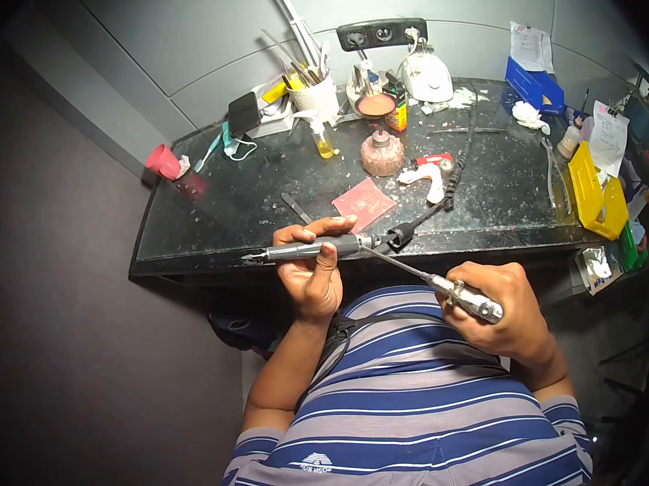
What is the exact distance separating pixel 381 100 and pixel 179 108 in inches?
24.57

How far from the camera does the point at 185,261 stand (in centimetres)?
48.5

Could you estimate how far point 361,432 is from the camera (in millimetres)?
194

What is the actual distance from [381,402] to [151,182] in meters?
0.86

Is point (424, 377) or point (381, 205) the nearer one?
point (424, 377)

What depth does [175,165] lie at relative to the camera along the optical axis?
0.57 meters

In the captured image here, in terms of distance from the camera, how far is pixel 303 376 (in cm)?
34.7

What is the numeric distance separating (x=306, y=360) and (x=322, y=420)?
12.7 centimetres

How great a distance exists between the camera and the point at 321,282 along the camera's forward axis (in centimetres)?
28.3

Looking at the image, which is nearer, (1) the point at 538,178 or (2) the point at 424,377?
(2) the point at 424,377

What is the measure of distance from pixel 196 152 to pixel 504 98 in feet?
2.80

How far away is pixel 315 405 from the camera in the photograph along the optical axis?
246 mm

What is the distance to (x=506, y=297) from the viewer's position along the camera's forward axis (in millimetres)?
172

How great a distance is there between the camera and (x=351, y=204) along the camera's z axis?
16.48 inches

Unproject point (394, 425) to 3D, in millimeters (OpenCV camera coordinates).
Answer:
(71, 180, 191)

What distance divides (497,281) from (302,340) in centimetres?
25.8

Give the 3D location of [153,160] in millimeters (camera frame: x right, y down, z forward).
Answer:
(-451, -229, 525)

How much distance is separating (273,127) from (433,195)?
15.17 inches

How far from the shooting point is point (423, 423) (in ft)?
0.60

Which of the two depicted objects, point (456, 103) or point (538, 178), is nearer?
point (538, 178)

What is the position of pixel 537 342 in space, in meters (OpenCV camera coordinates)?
(0.216, 0.095, 0.166)

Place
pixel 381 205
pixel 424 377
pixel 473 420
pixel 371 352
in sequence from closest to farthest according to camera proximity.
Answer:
pixel 473 420
pixel 424 377
pixel 371 352
pixel 381 205

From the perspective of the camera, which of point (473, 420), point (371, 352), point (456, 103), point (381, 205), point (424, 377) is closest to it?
point (473, 420)
